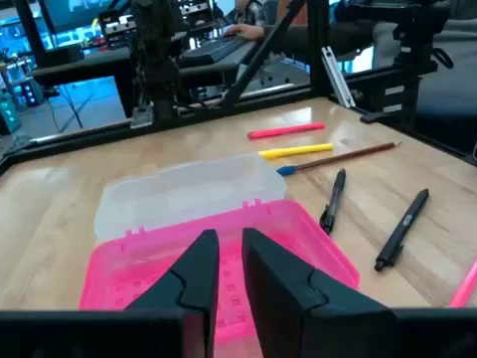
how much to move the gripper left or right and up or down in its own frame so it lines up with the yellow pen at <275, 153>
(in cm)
Right by 11.3 centimetres and down by 7.7 centimetres.
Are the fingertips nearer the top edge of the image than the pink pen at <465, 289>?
Yes.
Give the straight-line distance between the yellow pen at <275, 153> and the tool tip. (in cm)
~42.5 centimetres.
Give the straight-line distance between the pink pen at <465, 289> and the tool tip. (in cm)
~24.7 centimetres.
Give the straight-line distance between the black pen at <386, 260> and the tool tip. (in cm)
~23.5 centimetres.
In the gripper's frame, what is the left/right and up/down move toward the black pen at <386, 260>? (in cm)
Right by 15.5 centimetres and down by 10.4 centimetres.
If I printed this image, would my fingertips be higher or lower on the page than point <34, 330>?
Higher.
